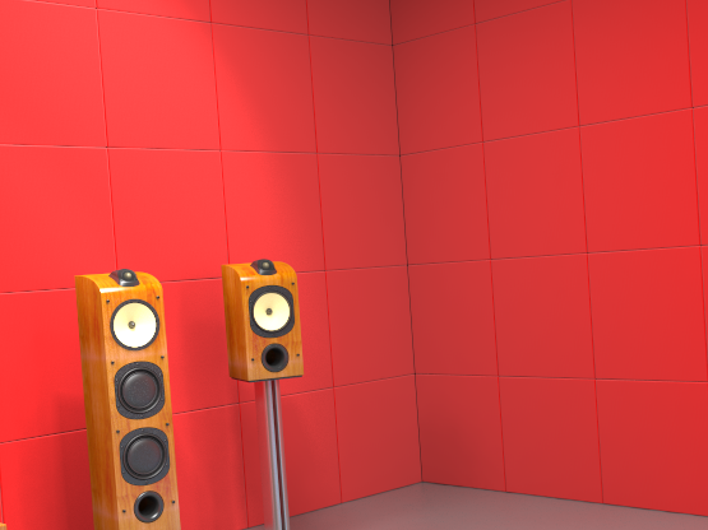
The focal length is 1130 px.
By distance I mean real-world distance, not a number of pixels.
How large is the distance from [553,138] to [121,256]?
5.74ft

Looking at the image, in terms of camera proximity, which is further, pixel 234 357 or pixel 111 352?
pixel 234 357

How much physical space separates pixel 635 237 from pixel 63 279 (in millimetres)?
2107

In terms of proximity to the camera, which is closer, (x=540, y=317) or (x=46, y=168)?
(x=46, y=168)

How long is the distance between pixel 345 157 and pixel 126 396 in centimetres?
177

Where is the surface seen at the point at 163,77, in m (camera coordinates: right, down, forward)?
(-0.71, -0.71, 4.33)

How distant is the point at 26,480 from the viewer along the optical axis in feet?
12.7

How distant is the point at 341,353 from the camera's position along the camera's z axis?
486 centimetres

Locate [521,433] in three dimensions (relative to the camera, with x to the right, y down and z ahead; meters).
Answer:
(0.70, 0.71, 4.72)

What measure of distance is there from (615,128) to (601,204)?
0.30 meters

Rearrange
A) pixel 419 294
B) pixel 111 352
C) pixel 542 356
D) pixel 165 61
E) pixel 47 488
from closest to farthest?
1. pixel 111 352
2. pixel 47 488
3. pixel 165 61
4. pixel 542 356
5. pixel 419 294

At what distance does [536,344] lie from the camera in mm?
4635

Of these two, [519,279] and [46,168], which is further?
[519,279]

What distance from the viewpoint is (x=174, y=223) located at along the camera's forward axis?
4.32m

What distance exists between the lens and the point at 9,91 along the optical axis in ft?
12.8

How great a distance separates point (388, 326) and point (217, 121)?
1.23 metres

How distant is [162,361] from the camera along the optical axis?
11.9 ft

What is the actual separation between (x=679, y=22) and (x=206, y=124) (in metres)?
1.82

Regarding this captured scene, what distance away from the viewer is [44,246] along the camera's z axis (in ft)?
13.0

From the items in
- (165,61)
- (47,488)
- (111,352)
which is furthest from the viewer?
(165,61)

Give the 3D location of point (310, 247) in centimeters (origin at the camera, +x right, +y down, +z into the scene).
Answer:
(-18, -7, 477)

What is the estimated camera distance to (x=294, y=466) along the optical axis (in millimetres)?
4653

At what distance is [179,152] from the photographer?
14.3 ft
